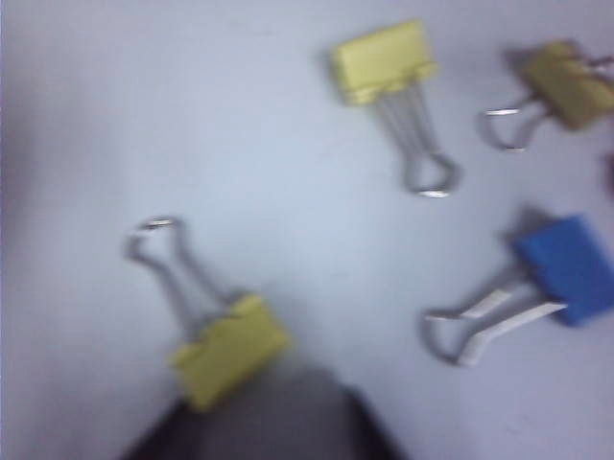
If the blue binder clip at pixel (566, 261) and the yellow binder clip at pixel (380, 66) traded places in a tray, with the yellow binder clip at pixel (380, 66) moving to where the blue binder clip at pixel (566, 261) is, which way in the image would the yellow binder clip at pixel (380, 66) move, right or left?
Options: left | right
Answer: right
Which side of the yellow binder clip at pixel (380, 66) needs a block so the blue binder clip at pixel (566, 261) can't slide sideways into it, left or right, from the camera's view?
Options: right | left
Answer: right
